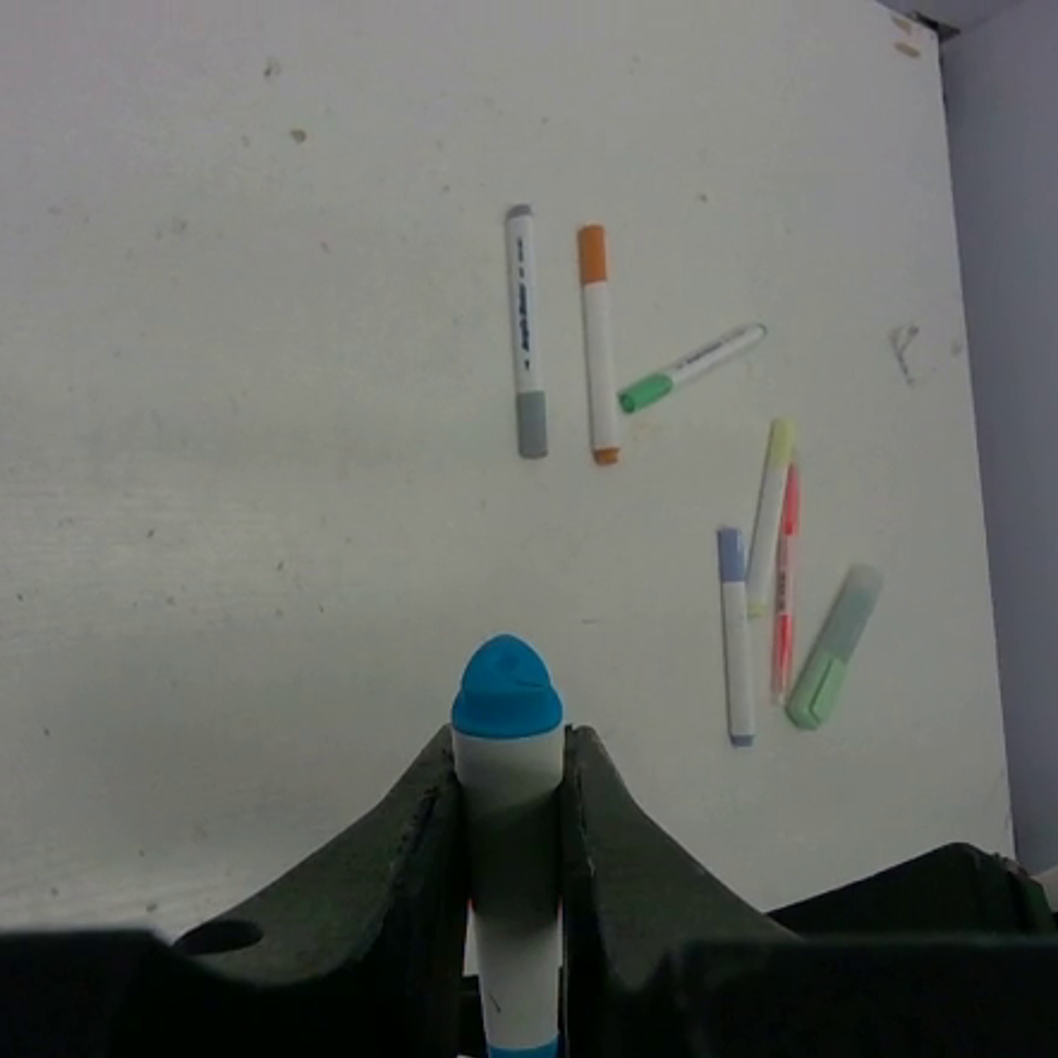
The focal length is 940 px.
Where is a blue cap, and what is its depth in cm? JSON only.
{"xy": [506, 700], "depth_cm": 11.6}
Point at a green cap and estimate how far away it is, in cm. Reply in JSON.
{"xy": [645, 393], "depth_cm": 49.7}
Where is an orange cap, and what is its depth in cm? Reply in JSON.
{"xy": [592, 238], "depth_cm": 48.1}
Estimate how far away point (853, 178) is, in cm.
63.9
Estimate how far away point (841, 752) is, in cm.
58.7
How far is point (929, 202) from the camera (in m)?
0.70
